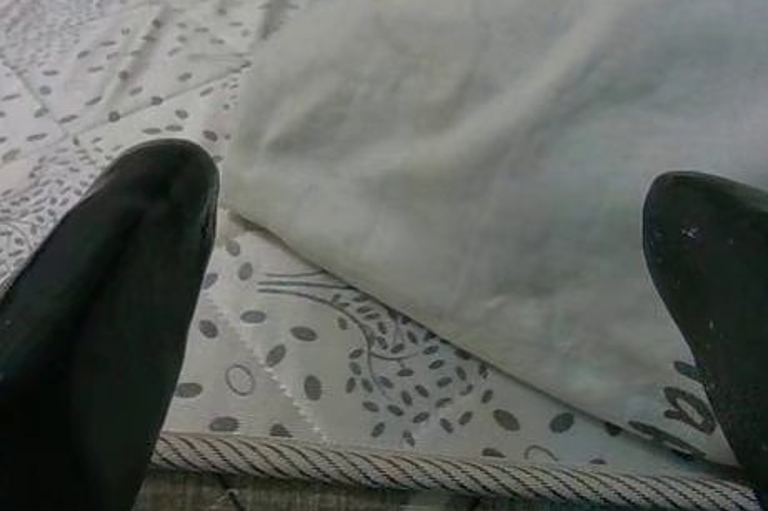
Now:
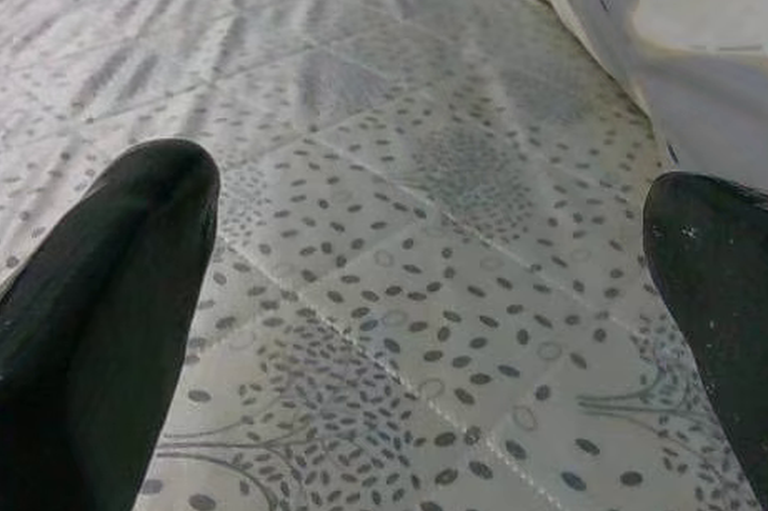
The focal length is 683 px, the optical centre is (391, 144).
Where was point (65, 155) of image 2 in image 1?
[157, 22]
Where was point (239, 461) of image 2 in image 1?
[337, 301]
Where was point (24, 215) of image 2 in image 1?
[122, 75]
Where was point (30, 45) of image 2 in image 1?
out of view
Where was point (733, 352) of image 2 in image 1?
on the gripper
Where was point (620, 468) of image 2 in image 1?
hidden
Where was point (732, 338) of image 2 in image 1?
on the gripper
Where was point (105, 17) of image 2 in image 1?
out of view
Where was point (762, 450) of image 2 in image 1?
on the gripper
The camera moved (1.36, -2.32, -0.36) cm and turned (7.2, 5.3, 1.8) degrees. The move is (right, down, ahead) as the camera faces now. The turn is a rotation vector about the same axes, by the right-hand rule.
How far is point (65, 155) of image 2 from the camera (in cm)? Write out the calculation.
Same point in image 1: (157, 22)
Lens distortion: small
Without the rotation = (157, 22) rotated by (-7.2, -5.3, -1.8) degrees = (85, 115)
Parallax in y = 115 - 155 = -40 px
Pixels from centre = 115 - 144 = -29 px
Depth = (focal length × move down - pixels from centre × move ahead) / parallax = (683 × (-2.32) - (-29) × (-0.36)) / (-40) = (-1584.56 - 10.44) / (-40) = -1595 / (-40) = 39.9 cm
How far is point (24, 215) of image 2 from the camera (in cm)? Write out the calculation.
Same point in image 1: (122, 75)
Lens distortion: small
Without the rotation = (122, 75) rotated by (-7.2, -5.3, -1.8) degrees = (47, 170)
Parallax in y = 170 - 215 = -45 px
Pixels from centre = 170 - 144 = 26 px
Depth = (focal length × move down - pixels from centre × move ahead) / parallax = (683 × (-2.32) - 26 × (-0.36)) / (-45) = (-1584.56 - (-9.36)) / (-45) = -1575.2 / (-45) = 35.0 cm
